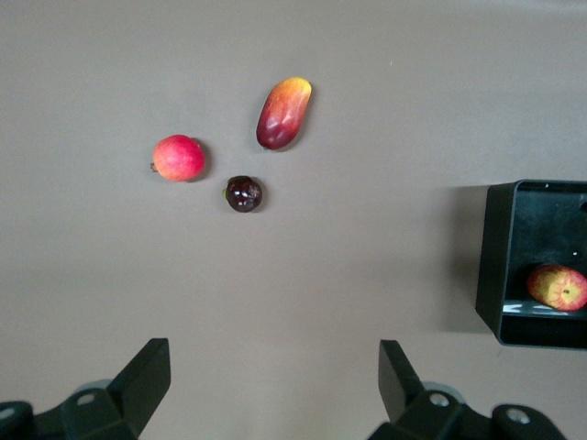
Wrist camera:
Camera distance of point (x=52, y=358)?
In this image, the depth of point (x=52, y=358) is roughly 69.1 cm.

Is point (x=45, y=390) more in the foreground than point (x=27, y=20)?
No

Report the point-to-point distance between point (x=340, y=315) and point (x=264, y=142).
The real-world distance between point (x=340, y=315) and point (x=264, y=142) is approximately 32.6 cm.

Distance of point (x=340, y=315) from camera < 30 cm?
No

Can you estimate how far point (x=417, y=170) is from point (x=45, y=390)?
From point (x=45, y=390) to point (x=417, y=170) it is 82.4 cm.

Kindly provide the distance between point (x=27, y=20) and point (x=44, y=133).
The distance separating point (x=27, y=20) and point (x=44, y=133) is roughly 18.9 cm.

Can you tell if point (x=264, y=142) is more than 20 cm away from the camera?
Yes

How far from the camera would you say point (x=44, y=133) is?
The estimated depth of point (x=44, y=133) from the camera is 63.3 cm.

